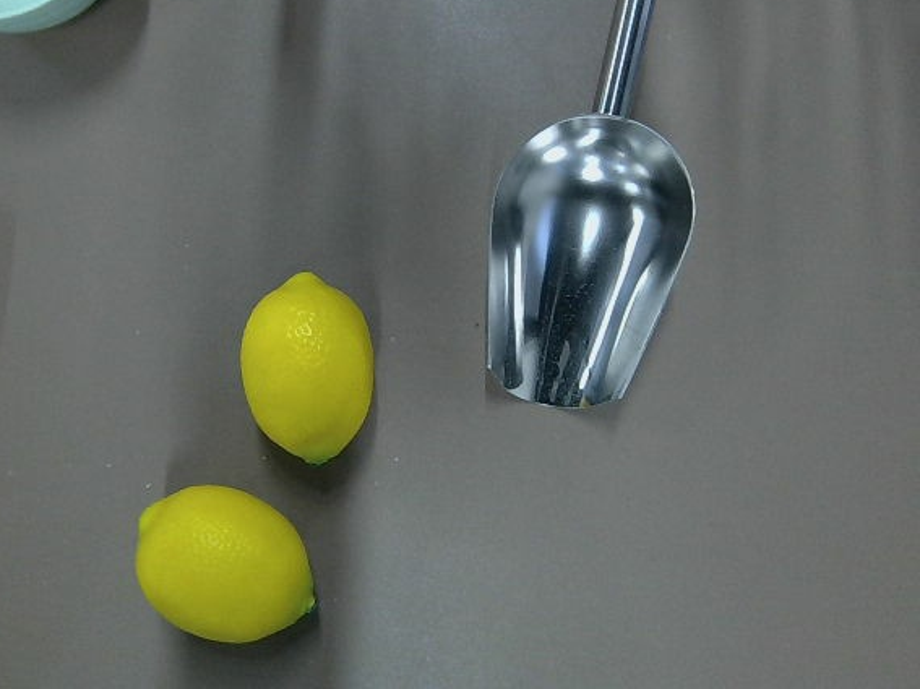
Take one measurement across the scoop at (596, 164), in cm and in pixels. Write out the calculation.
True size ~ 8.4 cm
Endpoints: (529, 139), (693, 202)
Size in pixels = sqrt((693 - 529)**2 + (202 - 139)**2) = 176 px
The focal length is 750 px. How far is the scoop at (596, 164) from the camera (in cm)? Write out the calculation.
Depth = focal length * true size / size in pixels = 750 * 8.4 / 176 = 35.8 cm
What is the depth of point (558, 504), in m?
0.391
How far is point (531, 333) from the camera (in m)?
0.382
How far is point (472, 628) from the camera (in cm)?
38.8
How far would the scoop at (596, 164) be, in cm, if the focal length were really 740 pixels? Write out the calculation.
Depth = focal length * true size / size in pixels = 740 * 8.4 / 176 = 35.3 cm
